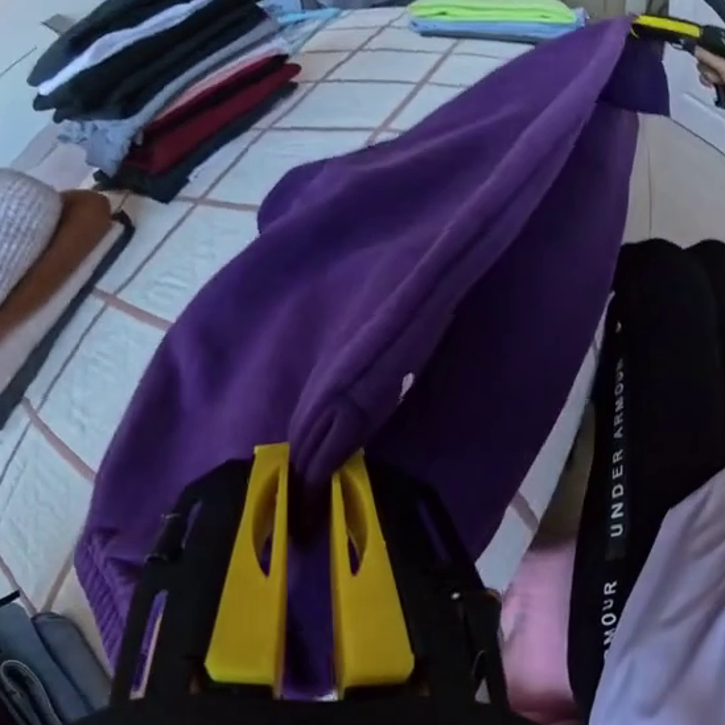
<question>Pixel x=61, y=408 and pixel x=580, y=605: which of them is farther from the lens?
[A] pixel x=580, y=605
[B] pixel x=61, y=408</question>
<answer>[B] pixel x=61, y=408</answer>
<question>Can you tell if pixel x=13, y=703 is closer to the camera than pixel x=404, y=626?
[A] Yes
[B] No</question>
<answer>[B] No</answer>
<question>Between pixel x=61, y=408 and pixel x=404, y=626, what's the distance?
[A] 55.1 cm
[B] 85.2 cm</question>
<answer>[A] 55.1 cm</answer>
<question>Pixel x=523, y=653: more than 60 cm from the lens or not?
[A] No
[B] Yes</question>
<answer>[A] No</answer>
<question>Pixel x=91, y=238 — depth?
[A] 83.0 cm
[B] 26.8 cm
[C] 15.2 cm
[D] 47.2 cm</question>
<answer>[D] 47.2 cm</answer>
